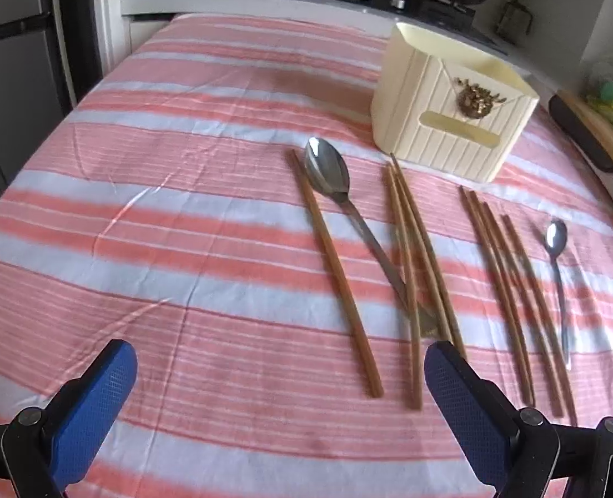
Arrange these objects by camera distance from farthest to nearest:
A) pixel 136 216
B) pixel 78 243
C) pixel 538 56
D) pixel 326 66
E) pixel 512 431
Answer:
1. pixel 538 56
2. pixel 326 66
3. pixel 136 216
4. pixel 78 243
5. pixel 512 431

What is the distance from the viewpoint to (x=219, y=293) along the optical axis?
220 mm

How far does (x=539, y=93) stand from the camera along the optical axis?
0.631 metres

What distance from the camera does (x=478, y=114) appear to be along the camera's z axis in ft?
0.959

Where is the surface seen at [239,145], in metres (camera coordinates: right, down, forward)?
(-0.065, -0.101, 0.320)

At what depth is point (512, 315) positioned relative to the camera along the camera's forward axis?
249mm

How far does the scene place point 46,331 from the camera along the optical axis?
0.569 ft

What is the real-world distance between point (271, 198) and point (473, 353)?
7.98 inches

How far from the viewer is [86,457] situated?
65mm

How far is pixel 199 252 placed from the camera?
0.237 m

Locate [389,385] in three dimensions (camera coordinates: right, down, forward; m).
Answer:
(0.054, 0.086, 0.202)

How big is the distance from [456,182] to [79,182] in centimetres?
37.9

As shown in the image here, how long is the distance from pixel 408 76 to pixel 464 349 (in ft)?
0.799

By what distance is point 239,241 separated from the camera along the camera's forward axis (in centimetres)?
24.9

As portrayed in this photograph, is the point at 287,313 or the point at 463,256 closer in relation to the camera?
the point at 287,313

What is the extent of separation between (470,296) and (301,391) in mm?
157

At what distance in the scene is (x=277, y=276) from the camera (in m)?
0.238

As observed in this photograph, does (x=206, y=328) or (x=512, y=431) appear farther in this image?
(x=206, y=328)

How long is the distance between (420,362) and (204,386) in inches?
5.50

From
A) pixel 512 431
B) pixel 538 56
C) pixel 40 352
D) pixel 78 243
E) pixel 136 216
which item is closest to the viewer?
pixel 512 431

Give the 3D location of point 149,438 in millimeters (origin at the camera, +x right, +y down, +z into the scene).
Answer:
(-84, 105, 153)

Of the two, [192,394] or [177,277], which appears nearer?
[192,394]

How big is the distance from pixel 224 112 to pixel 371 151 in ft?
0.547
